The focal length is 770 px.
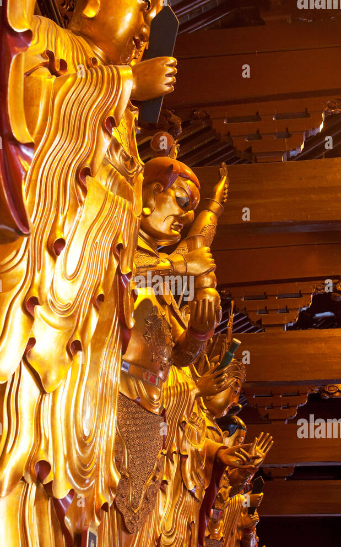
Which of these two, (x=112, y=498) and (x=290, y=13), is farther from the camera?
(x=290, y=13)

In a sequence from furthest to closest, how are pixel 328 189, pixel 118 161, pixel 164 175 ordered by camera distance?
1. pixel 328 189
2. pixel 164 175
3. pixel 118 161

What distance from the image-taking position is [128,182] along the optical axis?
2.16m

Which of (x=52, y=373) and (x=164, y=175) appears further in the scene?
(x=164, y=175)

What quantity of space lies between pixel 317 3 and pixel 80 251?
3519mm

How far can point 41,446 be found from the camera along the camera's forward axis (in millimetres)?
1603

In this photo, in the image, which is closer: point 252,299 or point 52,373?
point 52,373

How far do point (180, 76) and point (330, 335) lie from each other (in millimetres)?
2356

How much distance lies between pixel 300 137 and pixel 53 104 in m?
2.90

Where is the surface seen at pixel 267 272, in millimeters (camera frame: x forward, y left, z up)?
(6214, -779, 10)

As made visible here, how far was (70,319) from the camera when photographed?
1761 mm

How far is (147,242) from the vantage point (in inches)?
110

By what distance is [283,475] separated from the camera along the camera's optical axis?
9770 millimetres

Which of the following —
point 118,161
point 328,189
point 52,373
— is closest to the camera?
point 52,373

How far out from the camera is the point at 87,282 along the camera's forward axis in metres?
1.84

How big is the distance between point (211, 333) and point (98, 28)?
1.16 m

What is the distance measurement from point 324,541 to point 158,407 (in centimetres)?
1104

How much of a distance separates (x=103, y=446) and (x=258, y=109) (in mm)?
2989

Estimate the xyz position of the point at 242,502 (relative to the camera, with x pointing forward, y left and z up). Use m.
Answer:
(5.22, -0.50, -1.57)

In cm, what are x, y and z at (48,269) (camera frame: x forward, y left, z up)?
(169, 27, 1)

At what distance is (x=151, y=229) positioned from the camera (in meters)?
2.78

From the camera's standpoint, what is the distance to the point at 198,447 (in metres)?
3.53

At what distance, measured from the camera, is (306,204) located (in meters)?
4.41
